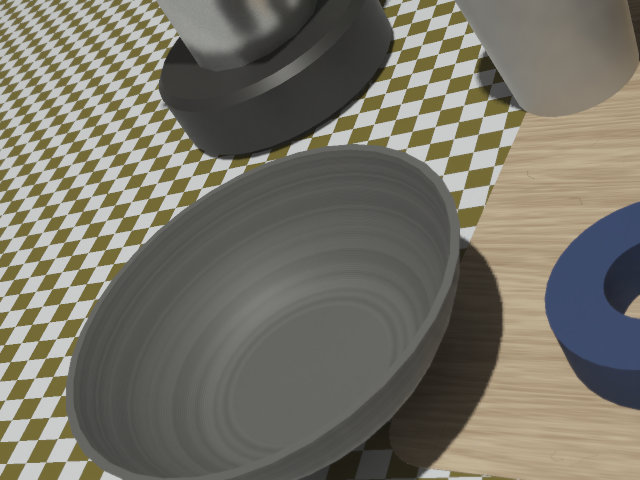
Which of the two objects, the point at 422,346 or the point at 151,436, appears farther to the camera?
the point at 151,436

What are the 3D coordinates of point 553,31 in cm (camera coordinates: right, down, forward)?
(8.4, -7.5, 39.0)

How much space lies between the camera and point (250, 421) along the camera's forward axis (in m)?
0.374

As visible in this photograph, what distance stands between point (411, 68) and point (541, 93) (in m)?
0.096

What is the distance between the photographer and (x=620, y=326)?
308mm

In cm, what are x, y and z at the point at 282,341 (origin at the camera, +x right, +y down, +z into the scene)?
(-1.4, 3.7, 39.7)

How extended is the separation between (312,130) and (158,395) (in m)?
0.164

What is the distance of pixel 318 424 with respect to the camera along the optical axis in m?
0.358

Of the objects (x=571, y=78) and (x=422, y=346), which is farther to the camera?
(x=571, y=78)

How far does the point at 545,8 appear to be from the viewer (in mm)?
383

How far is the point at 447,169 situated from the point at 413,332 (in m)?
0.091

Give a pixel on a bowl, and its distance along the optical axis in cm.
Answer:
(270, 321), 40.7 cm

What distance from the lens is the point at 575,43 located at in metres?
0.395

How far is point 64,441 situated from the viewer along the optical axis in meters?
0.422

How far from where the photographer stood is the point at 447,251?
1.135 feet

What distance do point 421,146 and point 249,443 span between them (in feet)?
0.497

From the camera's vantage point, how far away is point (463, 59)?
48.3 centimetres

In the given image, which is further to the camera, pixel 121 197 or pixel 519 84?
pixel 121 197
